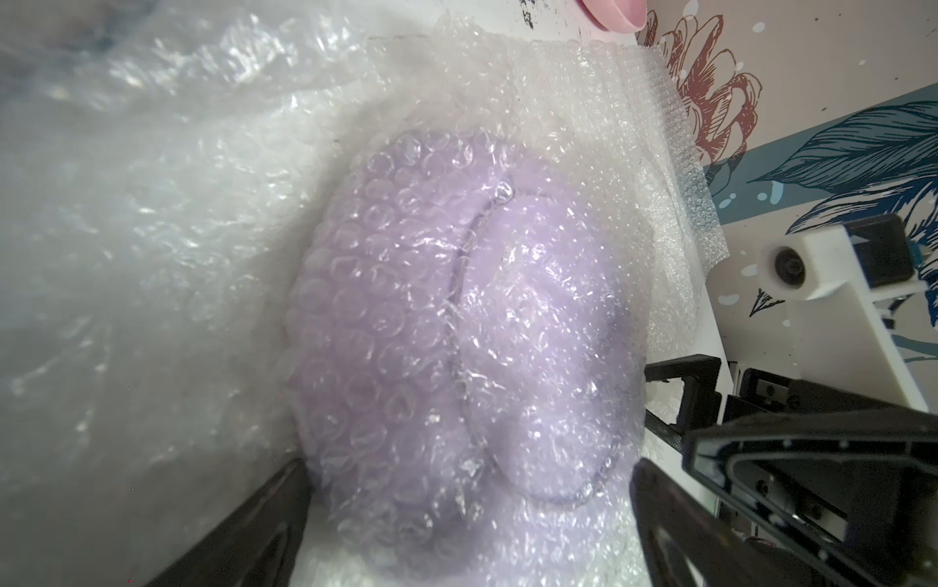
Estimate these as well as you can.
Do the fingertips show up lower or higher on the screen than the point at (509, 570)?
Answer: In the 2D image, the fingertips appear higher than the point at (509, 570).
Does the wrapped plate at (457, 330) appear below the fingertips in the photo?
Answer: No.
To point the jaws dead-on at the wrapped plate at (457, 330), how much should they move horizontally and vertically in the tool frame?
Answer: I'd say 0.3 centimetres left and 3.2 centimetres up.
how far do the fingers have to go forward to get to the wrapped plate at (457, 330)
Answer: 2.0 centimetres in the pointing direction.
